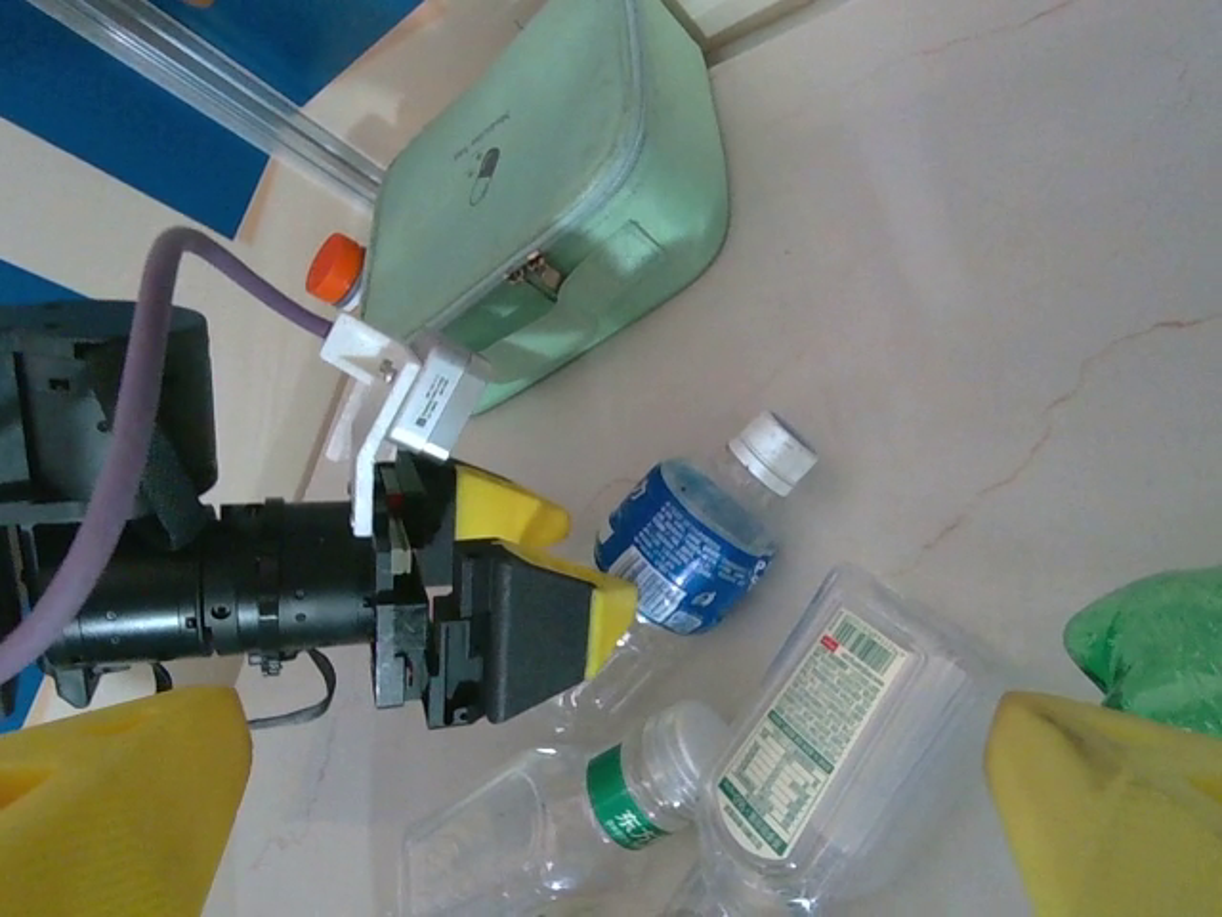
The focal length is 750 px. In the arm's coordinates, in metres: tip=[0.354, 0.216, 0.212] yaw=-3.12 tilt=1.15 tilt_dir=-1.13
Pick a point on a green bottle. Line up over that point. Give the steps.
Green bottle: pixel (1146, 652)
Going straight down, the gripper lands at: (1061, 824)
Gap right in the picture ≈ 0.042 m
Gap up in the picture ≈ 0.032 m
Picture right, in the arm's axes = (cos(yaw), sin(yaw)) = (cos(-3.12), sin(-3.12)) = (-1.000, -0.022)
Picture up, in the arm's axes = (-sin(yaw), cos(yaw)) = (0.022, -1.000)
Move = gap right * picture right + gap up * picture up = 0.042 * (-1.000, -0.022) + 0.032 * (0.022, -1.000) = (-0.041, -0.033) m
Goal = tip + move = (0.354, 0.216) + (-0.041, -0.033) = (0.313, 0.183) m
Length of the move = sqrt((-0.041)^2 + (-0.033)^2) = 0.053 m
Lined up already (within 0.02 m)? 0.053 >= 0.02, so no
